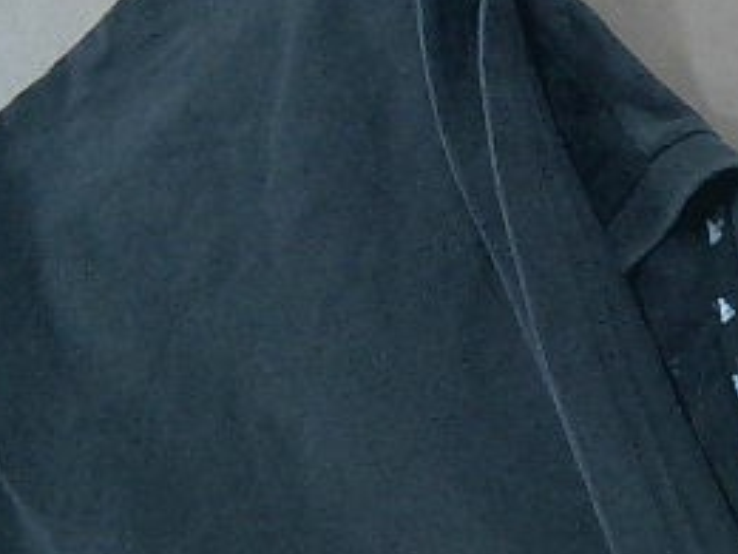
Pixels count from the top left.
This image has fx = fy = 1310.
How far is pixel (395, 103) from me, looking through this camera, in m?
I'd say 0.40m.
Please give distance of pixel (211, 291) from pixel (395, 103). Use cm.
approx 10cm
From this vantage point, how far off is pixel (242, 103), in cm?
That's 45cm.
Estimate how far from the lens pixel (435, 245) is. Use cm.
Roughly 39cm.
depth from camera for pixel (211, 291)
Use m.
Maybe 0.45m.
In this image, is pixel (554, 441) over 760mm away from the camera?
no
